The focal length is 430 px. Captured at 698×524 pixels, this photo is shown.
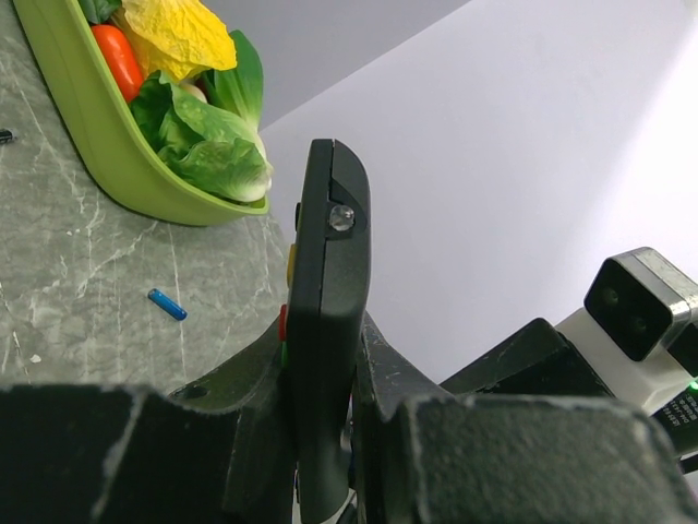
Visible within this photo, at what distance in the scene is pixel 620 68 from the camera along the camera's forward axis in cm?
78.2

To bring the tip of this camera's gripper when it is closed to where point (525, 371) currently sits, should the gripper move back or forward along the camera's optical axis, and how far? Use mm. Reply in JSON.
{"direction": "forward", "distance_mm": 60}

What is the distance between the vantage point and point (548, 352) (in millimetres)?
211

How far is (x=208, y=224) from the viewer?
0.558 metres

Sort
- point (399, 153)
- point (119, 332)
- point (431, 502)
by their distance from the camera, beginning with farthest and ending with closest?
point (399, 153) > point (119, 332) > point (431, 502)

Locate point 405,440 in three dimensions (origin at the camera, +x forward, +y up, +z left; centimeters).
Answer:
(3.2, -1.3, -0.4)

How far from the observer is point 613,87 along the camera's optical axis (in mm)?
782

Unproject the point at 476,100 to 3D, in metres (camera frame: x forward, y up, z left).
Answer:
(0.846, 0.326, -0.256)

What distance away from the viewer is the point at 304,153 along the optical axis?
3.065 ft

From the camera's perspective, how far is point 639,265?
19.8 cm

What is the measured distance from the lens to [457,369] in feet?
2.632

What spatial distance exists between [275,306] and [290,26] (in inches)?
19.24

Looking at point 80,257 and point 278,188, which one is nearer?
point 80,257

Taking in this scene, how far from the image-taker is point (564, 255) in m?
0.776

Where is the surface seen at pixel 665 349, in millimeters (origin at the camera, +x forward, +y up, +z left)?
(197, -40, -149)

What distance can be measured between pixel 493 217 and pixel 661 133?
1.057 feet

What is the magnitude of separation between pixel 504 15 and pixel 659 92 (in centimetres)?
32.3

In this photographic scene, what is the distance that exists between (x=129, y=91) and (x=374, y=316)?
1.907ft

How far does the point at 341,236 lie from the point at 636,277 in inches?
6.97

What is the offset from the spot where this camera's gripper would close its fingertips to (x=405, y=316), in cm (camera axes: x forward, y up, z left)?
(69.0, -8.3, -11.9)

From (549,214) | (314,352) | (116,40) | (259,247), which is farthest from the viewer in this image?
(549,214)

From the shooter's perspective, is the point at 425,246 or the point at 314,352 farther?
the point at 425,246

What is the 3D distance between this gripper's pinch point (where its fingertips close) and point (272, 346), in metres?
0.048

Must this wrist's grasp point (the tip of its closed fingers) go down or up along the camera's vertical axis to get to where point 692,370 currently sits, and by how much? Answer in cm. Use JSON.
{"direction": "down", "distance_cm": 3.0}

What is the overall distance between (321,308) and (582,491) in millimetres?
46

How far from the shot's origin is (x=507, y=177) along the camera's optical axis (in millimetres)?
816

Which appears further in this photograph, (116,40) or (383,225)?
(383,225)
